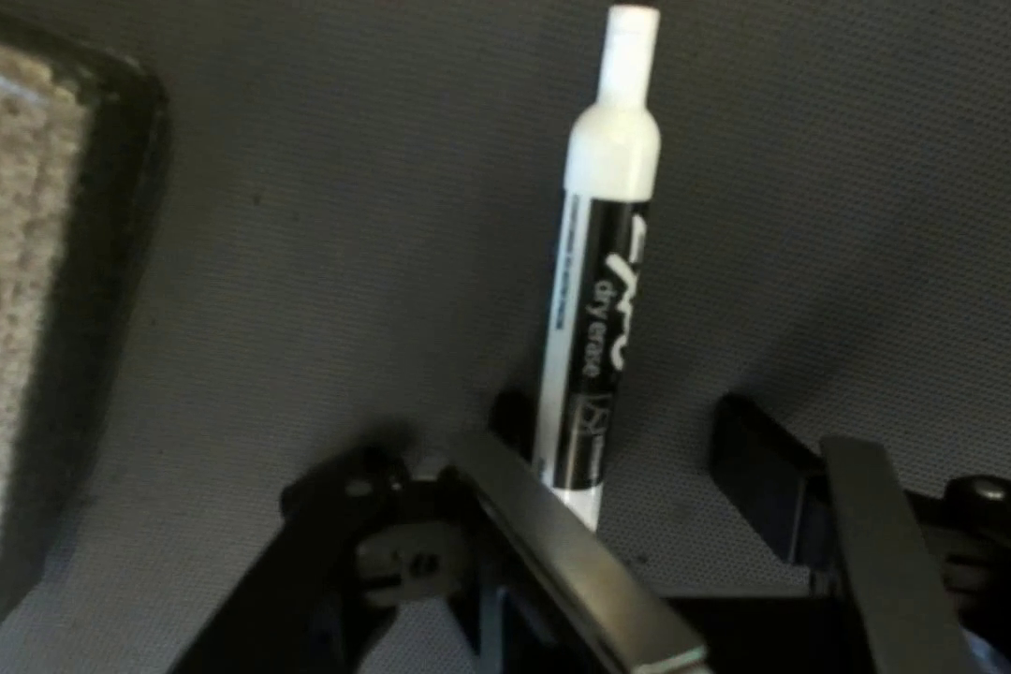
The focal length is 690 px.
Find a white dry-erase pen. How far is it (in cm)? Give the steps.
Location: (617, 134)
Opposite edges: (557, 257), (639, 270)
Span in pixels = √((639 - 557)² + (270 - 257)²) = 83 px
Real span ≈ 1.7 cm
Distance = focal length × real span / span in pixels = 690 × 1.7 / 83 = 14.1 cm
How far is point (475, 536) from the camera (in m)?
0.11
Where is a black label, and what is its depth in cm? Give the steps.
Location: (608, 279)
Opposite edges: (575, 488), (620, 203)
Span in pixels = √((620 - 575)² + (488 - 203)²) = 289 px
Real span ≈ 6.3 cm
Distance = focal length × real span / span in pixels = 690 × 6.3 / 289 = 15.0 cm
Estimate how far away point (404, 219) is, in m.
0.14
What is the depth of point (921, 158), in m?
0.14
